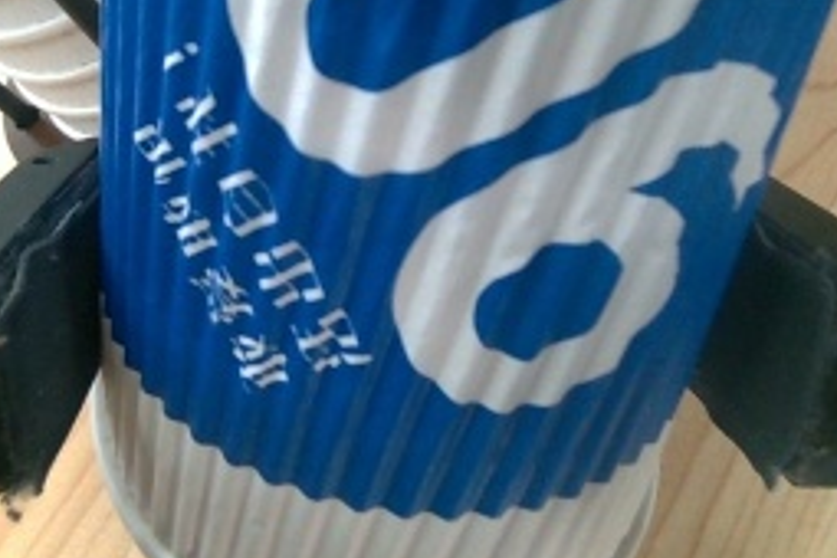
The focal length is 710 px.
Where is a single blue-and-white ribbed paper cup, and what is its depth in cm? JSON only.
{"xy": [411, 178], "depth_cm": 5.6}
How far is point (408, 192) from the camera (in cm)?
5.6
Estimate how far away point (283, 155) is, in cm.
5.7
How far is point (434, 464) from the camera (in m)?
0.068
